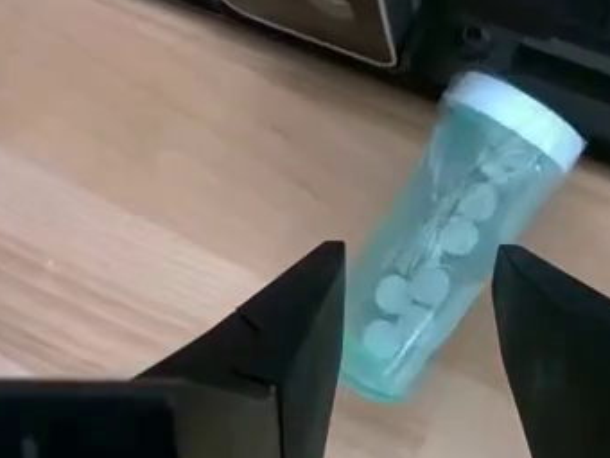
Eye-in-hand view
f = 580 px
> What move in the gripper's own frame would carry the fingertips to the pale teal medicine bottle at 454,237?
Right 0.6 cm / up 0.7 cm / forward 0.1 cm
